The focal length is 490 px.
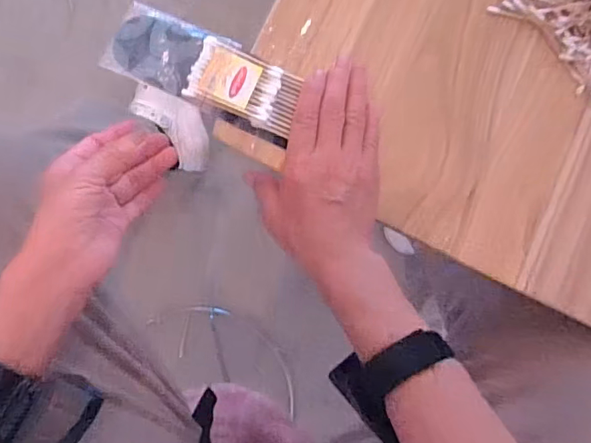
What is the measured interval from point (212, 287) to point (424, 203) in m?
0.57

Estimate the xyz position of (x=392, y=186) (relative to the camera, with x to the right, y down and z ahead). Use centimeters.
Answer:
(7.9, -3.3, 43.9)

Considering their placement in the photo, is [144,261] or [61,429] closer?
[61,429]

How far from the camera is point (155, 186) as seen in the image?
41.5cm

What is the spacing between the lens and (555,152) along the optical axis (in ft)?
1.57

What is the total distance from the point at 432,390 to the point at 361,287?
0.08m

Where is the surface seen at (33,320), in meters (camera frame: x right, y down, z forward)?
(-0.163, 0.060, 0.293)

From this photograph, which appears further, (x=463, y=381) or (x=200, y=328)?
(x=200, y=328)

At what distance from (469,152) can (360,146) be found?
0.11 meters

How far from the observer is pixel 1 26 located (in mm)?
802

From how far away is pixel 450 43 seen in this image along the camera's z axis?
455 mm

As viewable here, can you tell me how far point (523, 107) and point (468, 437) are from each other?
0.29 m

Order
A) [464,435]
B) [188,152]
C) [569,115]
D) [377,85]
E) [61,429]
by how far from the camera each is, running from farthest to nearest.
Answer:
1. [188,152]
2. [569,115]
3. [377,85]
4. [464,435]
5. [61,429]

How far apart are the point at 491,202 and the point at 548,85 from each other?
0.12m

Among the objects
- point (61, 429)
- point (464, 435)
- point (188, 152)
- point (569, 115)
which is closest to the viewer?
point (61, 429)

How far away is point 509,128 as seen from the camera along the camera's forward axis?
0.47m

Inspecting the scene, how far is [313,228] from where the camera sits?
38.3 cm

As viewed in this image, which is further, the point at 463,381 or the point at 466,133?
the point at 466,133

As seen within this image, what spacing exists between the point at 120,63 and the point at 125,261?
54.6cm

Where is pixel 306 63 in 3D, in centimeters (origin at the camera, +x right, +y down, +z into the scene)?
(0.8, -13.9, 42.1)

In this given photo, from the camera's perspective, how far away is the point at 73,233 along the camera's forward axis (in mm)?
311

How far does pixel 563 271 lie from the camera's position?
0.48 metres

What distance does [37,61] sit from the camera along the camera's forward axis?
2.733ft
